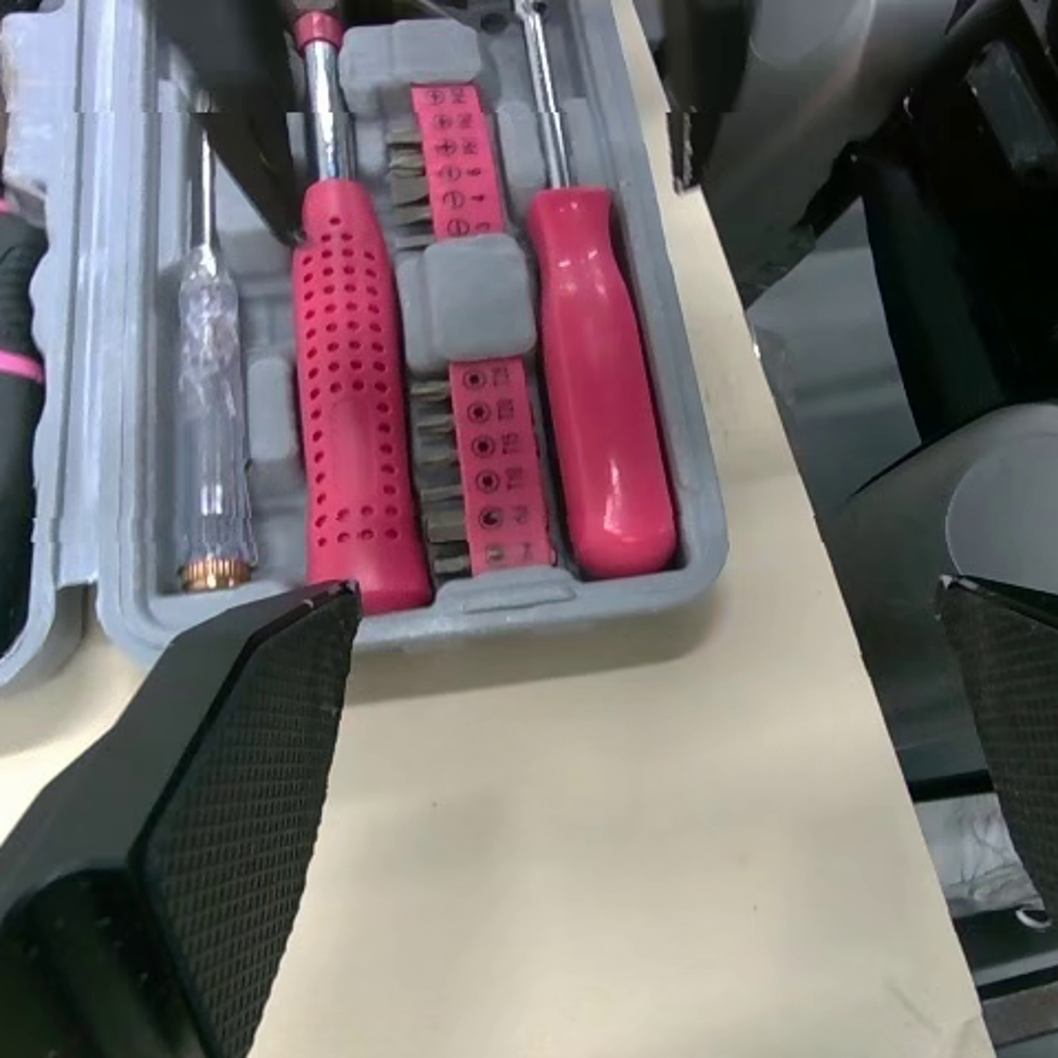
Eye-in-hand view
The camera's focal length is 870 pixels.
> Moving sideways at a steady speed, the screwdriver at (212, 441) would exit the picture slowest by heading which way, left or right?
right
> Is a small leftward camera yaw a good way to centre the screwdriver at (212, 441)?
yes
